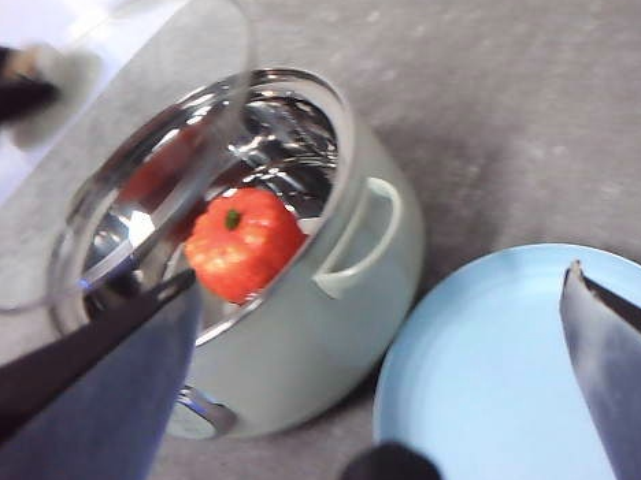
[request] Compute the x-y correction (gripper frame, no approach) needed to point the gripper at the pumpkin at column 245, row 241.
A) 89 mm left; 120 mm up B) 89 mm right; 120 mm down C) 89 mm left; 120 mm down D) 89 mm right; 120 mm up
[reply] C
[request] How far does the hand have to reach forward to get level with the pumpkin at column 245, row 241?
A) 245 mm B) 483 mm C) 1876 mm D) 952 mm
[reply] A
